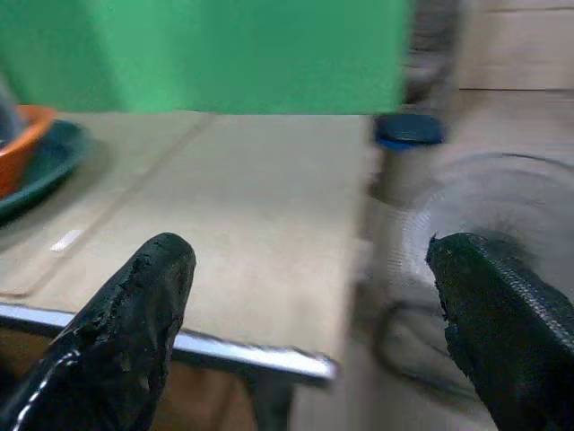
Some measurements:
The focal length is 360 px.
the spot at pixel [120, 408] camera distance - 64 mm
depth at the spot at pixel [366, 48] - 398 mm
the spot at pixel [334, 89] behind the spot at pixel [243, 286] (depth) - 201 mm
